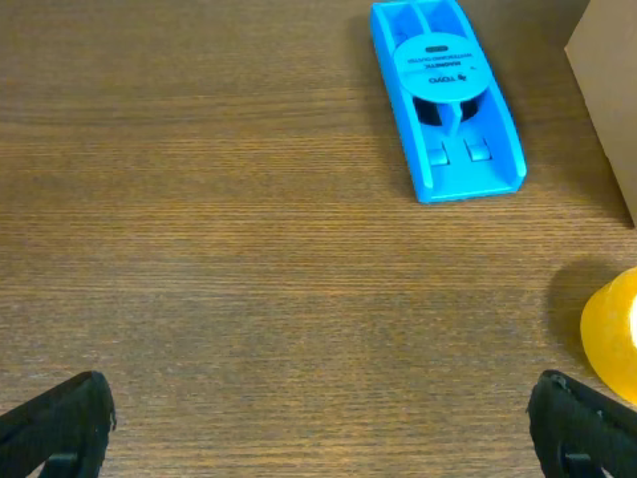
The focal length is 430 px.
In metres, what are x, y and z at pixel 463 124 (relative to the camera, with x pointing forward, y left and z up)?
(0.231, -0.079, 0.062)

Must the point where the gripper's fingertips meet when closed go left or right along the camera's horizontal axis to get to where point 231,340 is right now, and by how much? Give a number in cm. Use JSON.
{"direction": "left", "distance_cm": 3.9}

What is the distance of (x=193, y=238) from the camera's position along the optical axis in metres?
0.219

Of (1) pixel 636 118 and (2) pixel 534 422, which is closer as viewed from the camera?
(2) pixel 534 422

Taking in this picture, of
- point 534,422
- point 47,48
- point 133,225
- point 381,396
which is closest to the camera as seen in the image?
point 534,422

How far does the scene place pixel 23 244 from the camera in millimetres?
222

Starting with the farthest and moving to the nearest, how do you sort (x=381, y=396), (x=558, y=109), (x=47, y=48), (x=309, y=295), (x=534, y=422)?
(x=47, y=48) → (x=558, y=109) → (x=309, y=295) → (x=381, y=396) → (x=534, y=422)

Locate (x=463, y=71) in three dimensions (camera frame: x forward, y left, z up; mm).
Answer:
(228, -78, 90)

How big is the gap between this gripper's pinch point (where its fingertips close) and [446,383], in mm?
103

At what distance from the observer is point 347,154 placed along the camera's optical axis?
23.9 centimetres

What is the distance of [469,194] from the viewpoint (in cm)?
21.5

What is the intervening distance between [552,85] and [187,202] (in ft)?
0.738

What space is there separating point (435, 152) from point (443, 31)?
8.2cm

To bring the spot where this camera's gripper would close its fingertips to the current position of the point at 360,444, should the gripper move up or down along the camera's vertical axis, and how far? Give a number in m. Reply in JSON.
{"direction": "down", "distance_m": 0.048}

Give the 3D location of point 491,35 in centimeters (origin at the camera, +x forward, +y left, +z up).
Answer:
(28.1, -11.4, 13.4)

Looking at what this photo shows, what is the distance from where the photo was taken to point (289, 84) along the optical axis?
0.268 meters

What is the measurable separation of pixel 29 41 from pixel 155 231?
7.67 inches

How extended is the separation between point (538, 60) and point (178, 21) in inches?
9.55

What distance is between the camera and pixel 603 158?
22.9 cm

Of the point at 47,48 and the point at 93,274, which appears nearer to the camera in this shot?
the point at 93,274

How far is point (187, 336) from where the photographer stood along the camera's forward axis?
0.195 m

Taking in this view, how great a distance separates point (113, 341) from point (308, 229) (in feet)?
0.342

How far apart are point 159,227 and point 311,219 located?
7.8 centimetres

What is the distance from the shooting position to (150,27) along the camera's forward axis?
302mm

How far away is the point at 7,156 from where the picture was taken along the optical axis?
252mm

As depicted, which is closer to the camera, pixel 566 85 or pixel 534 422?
pixel 534 422

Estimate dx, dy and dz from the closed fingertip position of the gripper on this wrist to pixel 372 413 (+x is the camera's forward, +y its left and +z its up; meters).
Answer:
(0.080, -0.021, -0.037)
